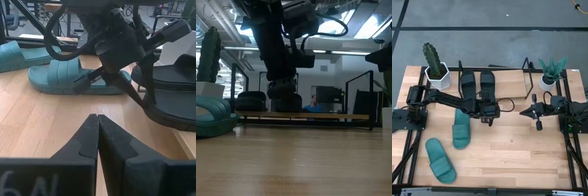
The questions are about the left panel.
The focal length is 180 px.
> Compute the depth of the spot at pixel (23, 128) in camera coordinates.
31.4 cm
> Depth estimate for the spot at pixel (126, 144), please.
7.2 cm
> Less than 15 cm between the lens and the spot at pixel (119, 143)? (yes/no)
yes
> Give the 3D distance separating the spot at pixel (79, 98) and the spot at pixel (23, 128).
14.6 cm
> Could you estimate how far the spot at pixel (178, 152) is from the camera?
31.3 cm
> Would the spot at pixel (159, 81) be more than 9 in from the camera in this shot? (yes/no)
yes
